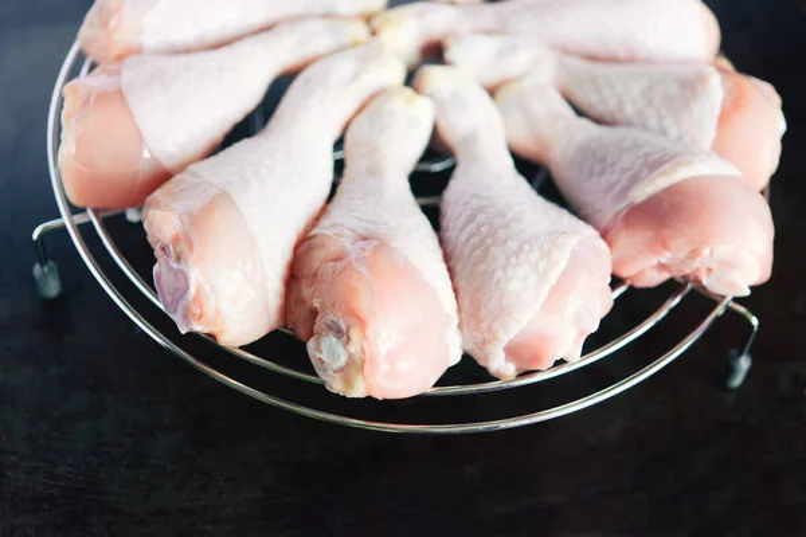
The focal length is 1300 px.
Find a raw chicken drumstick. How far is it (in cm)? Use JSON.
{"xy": [646, 97], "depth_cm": 46.4}
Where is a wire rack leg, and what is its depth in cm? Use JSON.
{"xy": [743, 353], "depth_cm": 46.9}
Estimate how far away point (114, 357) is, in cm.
46.8
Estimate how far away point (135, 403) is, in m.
0.457
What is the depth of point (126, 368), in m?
0.466
